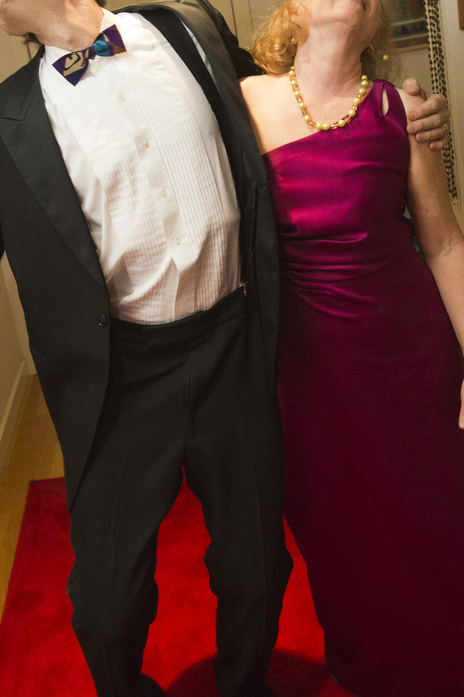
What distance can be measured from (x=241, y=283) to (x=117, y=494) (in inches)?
18.4

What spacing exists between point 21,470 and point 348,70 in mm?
2295

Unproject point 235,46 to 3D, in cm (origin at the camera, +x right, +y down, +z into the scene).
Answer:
(1, -66, 161)

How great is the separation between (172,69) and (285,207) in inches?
13.3

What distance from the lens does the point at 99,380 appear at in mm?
1434

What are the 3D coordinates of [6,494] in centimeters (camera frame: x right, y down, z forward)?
(-87, 55, 302)

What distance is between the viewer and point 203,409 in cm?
150

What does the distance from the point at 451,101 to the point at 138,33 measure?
3.24ft

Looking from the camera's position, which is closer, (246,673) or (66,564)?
(246,673)

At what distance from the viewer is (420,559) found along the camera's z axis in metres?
1.68

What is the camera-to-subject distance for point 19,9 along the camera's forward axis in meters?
1.29

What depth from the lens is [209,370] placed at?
1475 mm

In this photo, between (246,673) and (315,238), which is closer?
(315,238)

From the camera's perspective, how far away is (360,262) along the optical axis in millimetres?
1476

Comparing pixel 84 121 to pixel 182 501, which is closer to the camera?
pixel 84 121

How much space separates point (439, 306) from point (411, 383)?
0.16m

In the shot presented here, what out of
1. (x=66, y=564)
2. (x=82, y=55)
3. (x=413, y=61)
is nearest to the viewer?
(x=82, y=55)

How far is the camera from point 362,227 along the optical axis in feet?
4.73

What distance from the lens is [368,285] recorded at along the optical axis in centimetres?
149

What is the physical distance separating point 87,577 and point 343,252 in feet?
2.60

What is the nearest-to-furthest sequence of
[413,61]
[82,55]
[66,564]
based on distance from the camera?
[82,55]
[66,564]
[413,61]

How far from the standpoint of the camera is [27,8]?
1.29 metres

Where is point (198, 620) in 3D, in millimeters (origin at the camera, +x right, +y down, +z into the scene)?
(-99, 742, 2289)
